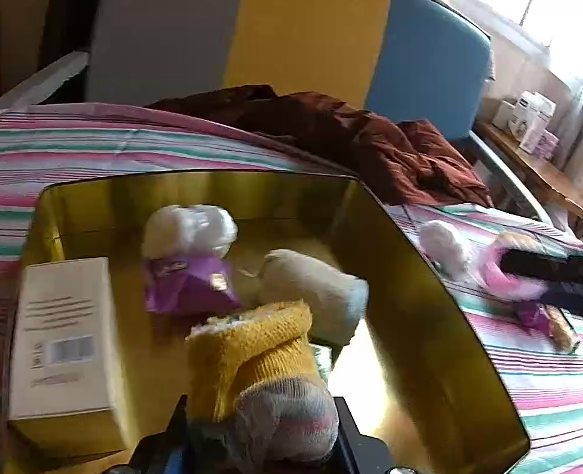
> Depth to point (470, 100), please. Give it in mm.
Close to 999 mm.
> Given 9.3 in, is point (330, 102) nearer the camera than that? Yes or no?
No.
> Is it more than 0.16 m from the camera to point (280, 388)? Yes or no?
No.
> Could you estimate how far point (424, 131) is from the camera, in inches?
Somewhere near 29.7 in.
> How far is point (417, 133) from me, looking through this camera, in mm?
Close to 753 mm.
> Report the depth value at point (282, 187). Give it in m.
Roughly 0.327 m from the viewpoint.
